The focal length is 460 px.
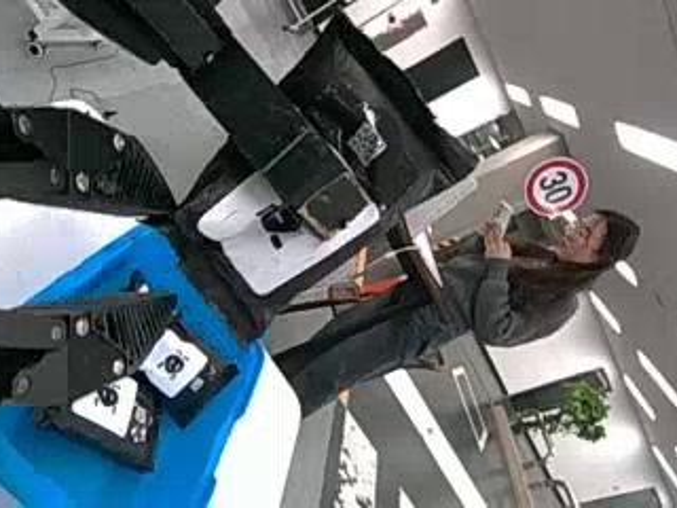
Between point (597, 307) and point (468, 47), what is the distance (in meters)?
4.343

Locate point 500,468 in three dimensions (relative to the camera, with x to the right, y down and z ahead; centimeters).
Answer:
(212.0, 282.8, 611.2)

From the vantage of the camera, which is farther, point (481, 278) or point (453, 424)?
point (453, 424)

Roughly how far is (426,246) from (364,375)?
499 mm

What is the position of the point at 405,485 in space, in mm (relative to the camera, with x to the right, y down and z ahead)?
(445, 1566, 3115)

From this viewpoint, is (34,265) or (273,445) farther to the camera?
(273,445)

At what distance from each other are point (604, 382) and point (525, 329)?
6.659 metres

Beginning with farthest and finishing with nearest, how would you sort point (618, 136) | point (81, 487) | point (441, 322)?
point (618, 136) → point (441, 322) → point (81, 487)

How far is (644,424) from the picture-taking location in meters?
6.880

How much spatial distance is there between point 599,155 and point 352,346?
459.3 centimetres

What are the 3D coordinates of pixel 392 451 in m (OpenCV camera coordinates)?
(0.366, 1.360, 3.170)

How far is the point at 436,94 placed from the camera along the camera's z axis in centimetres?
706.8

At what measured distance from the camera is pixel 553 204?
3.594 m

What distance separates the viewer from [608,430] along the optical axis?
22.893ft

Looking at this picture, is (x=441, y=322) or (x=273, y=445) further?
(x=441, y=322)

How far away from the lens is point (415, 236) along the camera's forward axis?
1.402 metres

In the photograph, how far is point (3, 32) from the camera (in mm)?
1666

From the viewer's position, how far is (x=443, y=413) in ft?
16.186

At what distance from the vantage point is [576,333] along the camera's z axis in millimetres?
7118

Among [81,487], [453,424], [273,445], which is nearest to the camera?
[81,487]

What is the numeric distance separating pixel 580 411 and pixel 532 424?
2.327 ft

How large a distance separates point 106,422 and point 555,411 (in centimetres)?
779.7

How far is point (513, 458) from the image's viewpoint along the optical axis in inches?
248.29
